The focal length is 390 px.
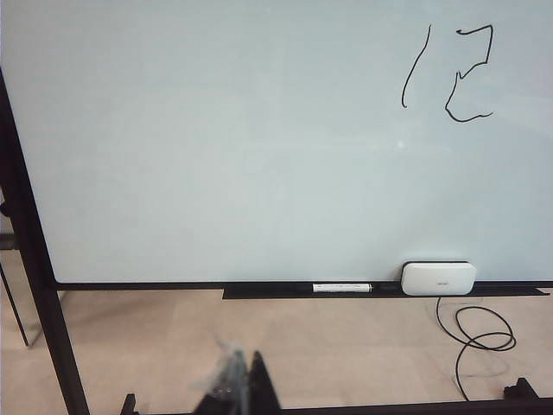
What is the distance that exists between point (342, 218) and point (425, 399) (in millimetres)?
957

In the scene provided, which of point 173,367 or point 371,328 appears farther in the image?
point 371,328

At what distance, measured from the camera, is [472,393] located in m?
1.327

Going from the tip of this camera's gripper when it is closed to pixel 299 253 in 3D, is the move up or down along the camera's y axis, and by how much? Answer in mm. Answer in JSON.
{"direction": "down", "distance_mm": 43}

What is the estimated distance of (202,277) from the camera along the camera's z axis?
712mm

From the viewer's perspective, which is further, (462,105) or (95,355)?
(95,355)

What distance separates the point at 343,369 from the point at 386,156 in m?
1.026

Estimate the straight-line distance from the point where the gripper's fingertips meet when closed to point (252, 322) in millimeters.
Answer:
1594

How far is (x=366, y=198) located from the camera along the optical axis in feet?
2.164

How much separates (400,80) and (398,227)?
9.80 inches

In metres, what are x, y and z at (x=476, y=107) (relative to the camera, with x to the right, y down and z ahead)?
(0.294, -0.154, 0.602)

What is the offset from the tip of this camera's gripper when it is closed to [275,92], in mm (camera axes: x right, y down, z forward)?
(-4, -208, 482)

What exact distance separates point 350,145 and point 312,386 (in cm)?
101.2

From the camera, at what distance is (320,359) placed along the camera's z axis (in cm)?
145.6

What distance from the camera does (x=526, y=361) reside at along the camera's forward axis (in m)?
1.455

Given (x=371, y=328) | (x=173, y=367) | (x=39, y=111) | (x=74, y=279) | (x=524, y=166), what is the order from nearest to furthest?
(x=39, y=111)
(x=524, y=166)
(x=74, y=279)
(x=173, y=367)
(x=371, y=328)

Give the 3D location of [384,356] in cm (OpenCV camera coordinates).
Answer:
(37.3, 55.3, 146.9)

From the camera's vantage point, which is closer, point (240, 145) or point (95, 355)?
point (240, 145)

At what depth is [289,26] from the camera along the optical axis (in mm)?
539

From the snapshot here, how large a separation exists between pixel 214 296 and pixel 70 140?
1.291 m

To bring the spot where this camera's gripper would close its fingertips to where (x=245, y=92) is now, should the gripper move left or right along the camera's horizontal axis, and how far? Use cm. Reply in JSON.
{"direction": "left", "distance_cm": 4.7}

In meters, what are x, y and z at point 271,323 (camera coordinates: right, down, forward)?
(-0.051, 0.476, 1.619)

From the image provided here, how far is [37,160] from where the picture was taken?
60.2cm

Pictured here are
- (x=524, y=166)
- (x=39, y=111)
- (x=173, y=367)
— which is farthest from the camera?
(x=173, y=367)

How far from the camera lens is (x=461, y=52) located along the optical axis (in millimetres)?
566

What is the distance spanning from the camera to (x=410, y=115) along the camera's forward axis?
0.602 metres

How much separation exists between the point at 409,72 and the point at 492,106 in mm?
144
